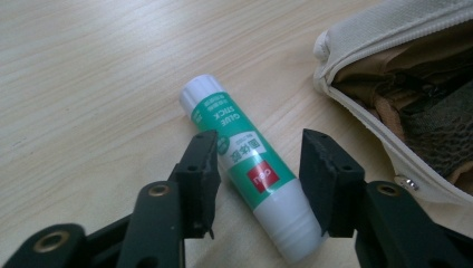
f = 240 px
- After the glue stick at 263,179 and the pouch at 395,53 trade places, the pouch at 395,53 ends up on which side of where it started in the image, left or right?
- Left
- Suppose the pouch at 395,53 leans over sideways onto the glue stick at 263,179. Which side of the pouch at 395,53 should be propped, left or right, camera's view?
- Left
